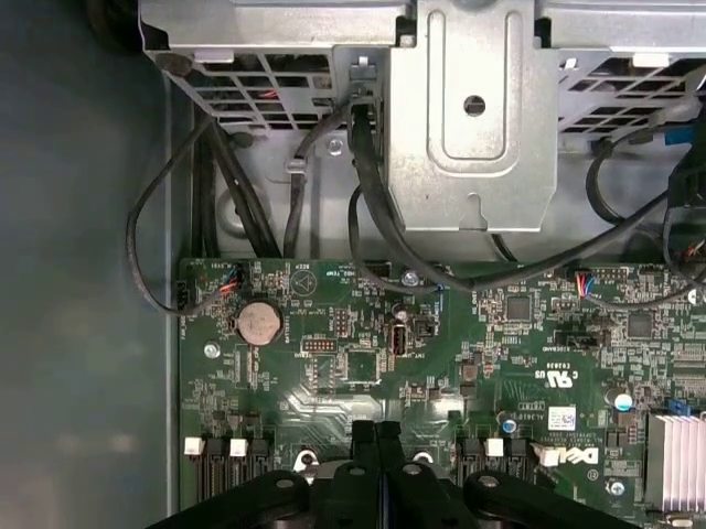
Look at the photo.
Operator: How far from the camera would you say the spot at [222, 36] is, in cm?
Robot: About 13 centimeters
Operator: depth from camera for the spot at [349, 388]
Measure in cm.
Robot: About 21 centimeters
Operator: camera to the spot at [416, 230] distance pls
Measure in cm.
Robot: About 13 centimeters
